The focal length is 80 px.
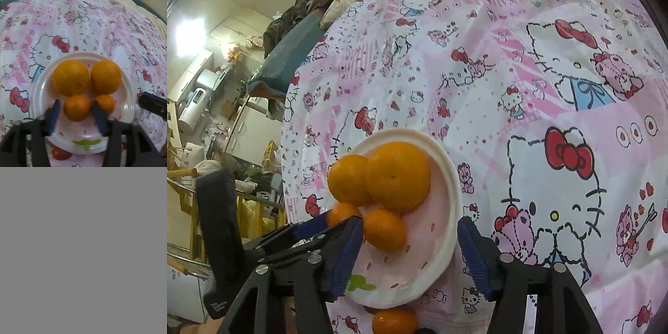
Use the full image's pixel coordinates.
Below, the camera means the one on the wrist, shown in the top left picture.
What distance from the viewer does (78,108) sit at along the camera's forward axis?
101 mm

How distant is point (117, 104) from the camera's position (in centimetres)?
16.9

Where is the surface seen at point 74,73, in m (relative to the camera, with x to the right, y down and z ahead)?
(-0.012, -0.015, 0.117)

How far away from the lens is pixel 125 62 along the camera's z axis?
20.4cm

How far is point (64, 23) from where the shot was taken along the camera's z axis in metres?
0.206

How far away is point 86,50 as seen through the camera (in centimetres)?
18.7

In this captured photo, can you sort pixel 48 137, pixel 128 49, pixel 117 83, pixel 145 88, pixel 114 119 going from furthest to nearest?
pixel 128 49 > pixel 145 88 > pixel 117 83 > pixel 48 137 > pixel 114 119

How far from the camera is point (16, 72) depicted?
12.4 cm

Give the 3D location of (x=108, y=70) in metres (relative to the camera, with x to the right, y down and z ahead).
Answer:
(0.042, -0.021, 0.133)

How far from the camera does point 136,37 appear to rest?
10.04 inches

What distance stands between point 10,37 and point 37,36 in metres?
0.084

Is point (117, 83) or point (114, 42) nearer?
point (117, 83)

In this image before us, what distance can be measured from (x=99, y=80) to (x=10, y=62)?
0.608ft

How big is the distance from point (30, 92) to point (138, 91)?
9.51 inches

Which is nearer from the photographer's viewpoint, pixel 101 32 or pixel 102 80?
pixel 102 80

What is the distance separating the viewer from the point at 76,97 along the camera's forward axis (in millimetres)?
112

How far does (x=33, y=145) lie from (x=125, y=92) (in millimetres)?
184
